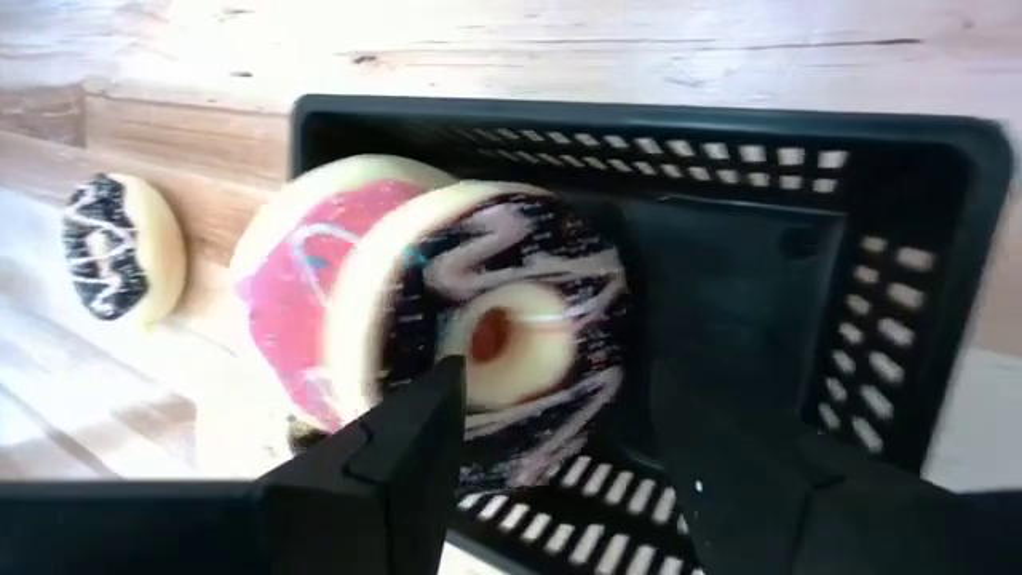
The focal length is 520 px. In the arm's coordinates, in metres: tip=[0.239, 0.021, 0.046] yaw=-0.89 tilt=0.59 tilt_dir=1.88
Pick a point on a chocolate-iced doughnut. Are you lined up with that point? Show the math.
Chocolate-iced doughnut: at (122, 238)
Where the gripper would land: (632, 336)
Offset right in the picture ≈ -0.255 m
Offset up in the picture ≈ 0.020 m
Picture right, in the arm's axes = (cos(yaw), sin(yaw)) = (cos(-0.89), sin(-0.89)) = (0.629, -0.777)
Picture up, in the arm's axes = (-sin(yaw), cos(yaw)) = (0.777, 0.629)
Move = offset right * picture right + offset up * picture up = -0.255 * (0.629, -0.777) + 0.020 * (0.777, 0.629) = (-0.145, 0.211) m
New position = tip + move = (0.239, 0.021) + (-0.145, 0.211) = (0.094, 0.232) m
Distance to move = sqrt((-0.145)^2 + 0.211^2) = 0.256 m
Lined up (within 0.02 m)? 0.256 >= 0.02, so no
